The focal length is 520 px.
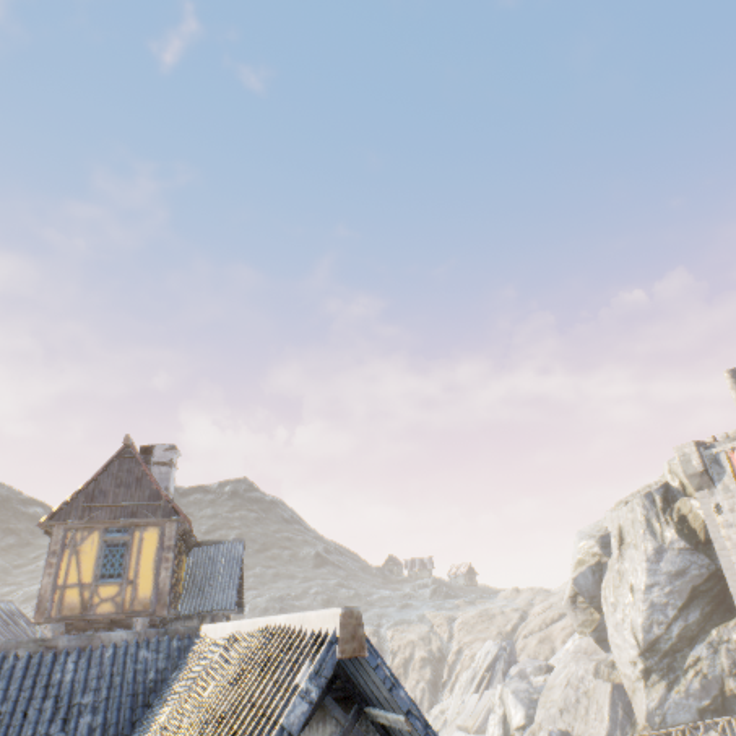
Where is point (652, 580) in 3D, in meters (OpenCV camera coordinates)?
(19.11, 14.06, 36.38)

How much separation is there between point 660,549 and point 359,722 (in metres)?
38.7

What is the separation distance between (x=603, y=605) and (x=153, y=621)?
118ft

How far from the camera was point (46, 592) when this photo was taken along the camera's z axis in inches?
716

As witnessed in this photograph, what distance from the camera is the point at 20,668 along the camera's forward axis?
29.9 feet

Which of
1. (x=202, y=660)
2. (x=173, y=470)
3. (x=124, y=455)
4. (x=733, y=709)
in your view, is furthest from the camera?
(x=733, y=709)

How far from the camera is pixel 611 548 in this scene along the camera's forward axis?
43046 mm

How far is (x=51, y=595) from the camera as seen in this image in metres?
18.2

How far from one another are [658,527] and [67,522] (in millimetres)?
36484

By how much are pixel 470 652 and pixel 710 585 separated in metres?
40.7

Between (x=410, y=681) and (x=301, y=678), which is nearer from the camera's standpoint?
(x=301, y=678)

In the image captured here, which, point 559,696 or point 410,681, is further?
point 410,681

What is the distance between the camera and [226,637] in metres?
7.79

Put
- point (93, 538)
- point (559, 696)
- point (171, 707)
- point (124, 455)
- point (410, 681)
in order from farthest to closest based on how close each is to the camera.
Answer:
point (410, 681) > point (559, 696) > point (124, 455) > point (93, 538) > point (171, 707)

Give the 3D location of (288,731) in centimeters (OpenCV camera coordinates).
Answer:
(-53, 239, 371)

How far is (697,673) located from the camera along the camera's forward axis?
1324 inches

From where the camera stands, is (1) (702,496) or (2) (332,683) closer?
(2) (332,683)

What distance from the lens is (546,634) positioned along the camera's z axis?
66000 millimetres

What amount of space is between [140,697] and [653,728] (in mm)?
37609

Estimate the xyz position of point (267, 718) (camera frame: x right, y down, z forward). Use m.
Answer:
(-0.73, 2.52, 4.04)

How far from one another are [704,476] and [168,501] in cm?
3142

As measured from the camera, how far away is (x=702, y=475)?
33.2m

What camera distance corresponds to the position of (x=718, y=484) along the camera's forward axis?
32.7 metres
